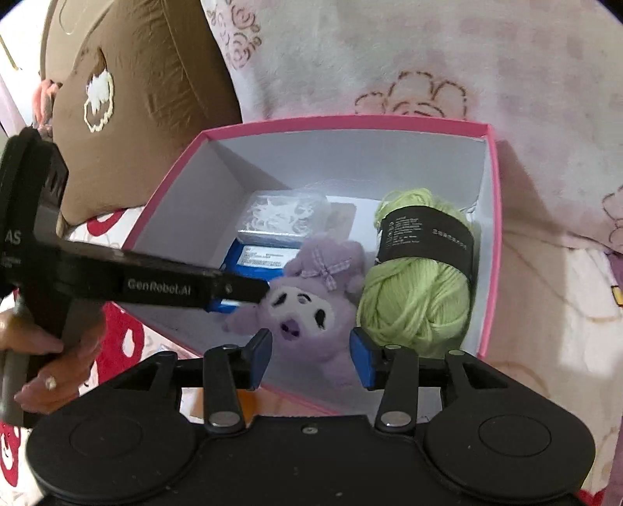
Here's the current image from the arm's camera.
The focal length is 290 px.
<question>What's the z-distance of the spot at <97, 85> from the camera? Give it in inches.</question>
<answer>10.4</answer>
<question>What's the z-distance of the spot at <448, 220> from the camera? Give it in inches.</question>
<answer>7.1</answer>
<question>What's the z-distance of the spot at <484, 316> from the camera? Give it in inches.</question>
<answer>4.6</answer>
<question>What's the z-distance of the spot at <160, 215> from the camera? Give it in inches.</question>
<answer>10.2</answer>
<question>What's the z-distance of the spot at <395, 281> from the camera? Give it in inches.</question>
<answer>6.8</answer>
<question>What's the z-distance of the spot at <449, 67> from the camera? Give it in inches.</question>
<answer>6.0</answer>
